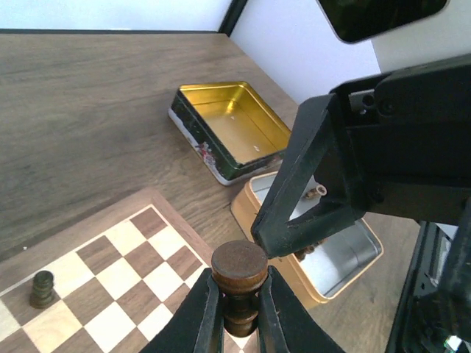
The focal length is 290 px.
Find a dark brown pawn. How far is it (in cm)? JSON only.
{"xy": [239, 261], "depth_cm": 7.9}
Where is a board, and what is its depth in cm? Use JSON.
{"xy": [125, 266], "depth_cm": 28.1}
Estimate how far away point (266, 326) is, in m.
0.07
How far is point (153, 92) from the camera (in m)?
0.50
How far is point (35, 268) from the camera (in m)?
0.25
